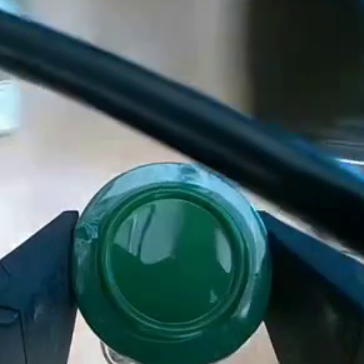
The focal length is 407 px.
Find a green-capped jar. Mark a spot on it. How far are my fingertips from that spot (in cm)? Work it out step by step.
Where the fingertips would meet: pixel (165, 229), depth ≈ 10.9 cm
Green-capped jar: pixel (170, 260), depth ≈ 8.0 cm
Forward = object depth - fingertip depth = 8.0 - 10.9 = -2.9 cm
Right of the fingertips ≈ -0.2 cm
Down from the fingertips ≈ 0.1 cm
Distance = √(forward² + right² + down²) = √((-2.9)² + (-0.2)² + 0.1²) = 2.9 cm
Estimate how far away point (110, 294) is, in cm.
8.0
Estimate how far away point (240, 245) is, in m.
0.08
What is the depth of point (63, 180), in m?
0.31
